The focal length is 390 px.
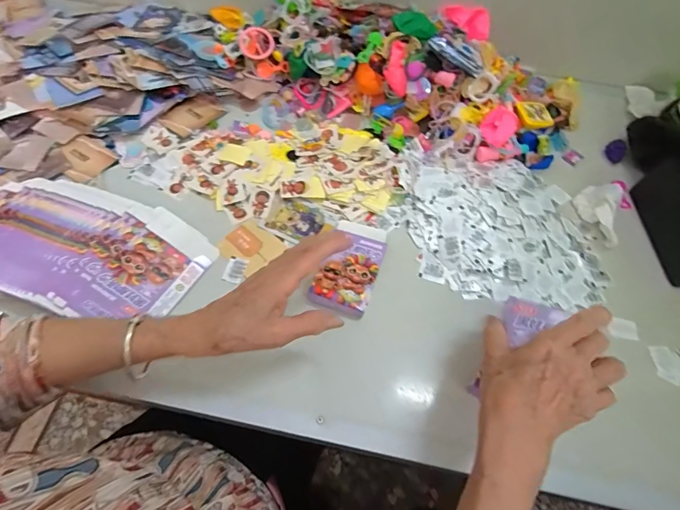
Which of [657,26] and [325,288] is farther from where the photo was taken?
[657,26]

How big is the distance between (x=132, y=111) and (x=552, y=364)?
0.592 metres

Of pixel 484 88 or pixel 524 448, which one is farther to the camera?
pixel 484 88

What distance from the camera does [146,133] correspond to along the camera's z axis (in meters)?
0.544

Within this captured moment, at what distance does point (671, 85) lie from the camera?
2.131ft

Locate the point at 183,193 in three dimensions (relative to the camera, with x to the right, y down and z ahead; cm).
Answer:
(-20.5, -8.0, 50.6)

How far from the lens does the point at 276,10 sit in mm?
586

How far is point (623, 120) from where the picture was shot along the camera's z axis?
0.603m

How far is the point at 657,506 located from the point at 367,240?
0.370 meters

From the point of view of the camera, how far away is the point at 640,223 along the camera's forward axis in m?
0.511

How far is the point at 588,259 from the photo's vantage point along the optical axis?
0.477 metres

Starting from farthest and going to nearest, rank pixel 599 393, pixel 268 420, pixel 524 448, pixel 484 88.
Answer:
pixel 484 88 → pixel 268 420 → pixel 599 393 → pixel 524 448

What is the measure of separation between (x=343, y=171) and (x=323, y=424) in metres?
0.306

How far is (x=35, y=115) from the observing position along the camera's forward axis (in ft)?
1.776

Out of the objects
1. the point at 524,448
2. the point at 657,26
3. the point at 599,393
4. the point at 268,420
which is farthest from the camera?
the point at 657,26

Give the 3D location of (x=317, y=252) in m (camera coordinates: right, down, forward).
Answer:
(-0.019, -0.002, 0.331)

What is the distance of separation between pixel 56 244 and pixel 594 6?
83.9 cm

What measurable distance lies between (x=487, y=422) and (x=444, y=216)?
264mm

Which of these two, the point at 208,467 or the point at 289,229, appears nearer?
the point at 208,467

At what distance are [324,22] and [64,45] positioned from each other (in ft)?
1.329

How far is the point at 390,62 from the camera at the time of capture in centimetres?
53.4

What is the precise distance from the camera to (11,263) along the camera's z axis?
15.81 inches

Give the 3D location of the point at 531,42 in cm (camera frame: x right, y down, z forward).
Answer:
(32.8, -36.6, 66.4)
